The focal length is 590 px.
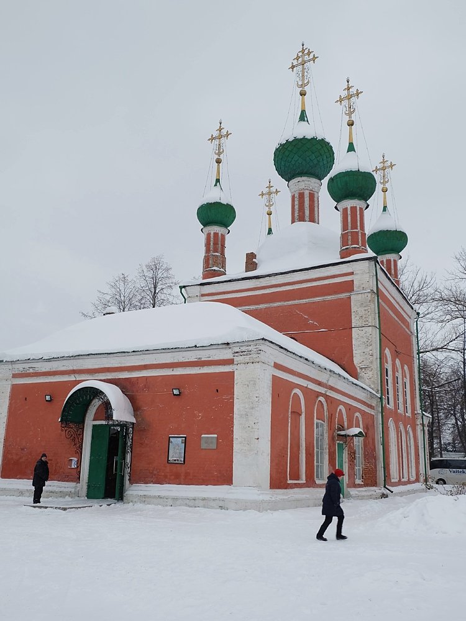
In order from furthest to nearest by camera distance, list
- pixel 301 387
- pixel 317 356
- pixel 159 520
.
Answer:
pixel 317 356
pixel 301 387
pixel 159 520

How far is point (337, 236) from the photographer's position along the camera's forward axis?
21.4 metres

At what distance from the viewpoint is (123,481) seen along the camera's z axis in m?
12.4

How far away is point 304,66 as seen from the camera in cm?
2283

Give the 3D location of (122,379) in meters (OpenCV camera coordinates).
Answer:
(-2.49, 1.56, 13.22)

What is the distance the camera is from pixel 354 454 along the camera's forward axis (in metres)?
16.3

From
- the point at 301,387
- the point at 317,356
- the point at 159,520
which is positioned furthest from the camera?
the point at 317,356

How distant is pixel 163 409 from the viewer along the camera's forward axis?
1247 cm

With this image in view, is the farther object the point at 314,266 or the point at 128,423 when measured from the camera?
the point at 314,266

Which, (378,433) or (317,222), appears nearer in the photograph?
(378,433)

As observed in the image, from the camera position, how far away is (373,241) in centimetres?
2477

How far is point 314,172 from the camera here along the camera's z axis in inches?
854

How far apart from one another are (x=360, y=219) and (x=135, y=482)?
12193mm

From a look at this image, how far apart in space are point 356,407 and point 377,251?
993 cm

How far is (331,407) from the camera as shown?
14898mm

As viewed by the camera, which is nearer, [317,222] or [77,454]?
[77,454]

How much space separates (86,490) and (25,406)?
2.80 meters

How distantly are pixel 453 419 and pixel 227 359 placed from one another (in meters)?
32.5

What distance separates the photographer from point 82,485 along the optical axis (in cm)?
1311

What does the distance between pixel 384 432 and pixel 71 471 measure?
9617mm

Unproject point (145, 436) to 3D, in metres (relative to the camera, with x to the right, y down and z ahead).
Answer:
(-1.86, 2.69, 12.52)

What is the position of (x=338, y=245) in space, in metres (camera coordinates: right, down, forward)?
(3.76, -2.32, 21.00)

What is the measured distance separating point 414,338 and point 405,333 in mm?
1649
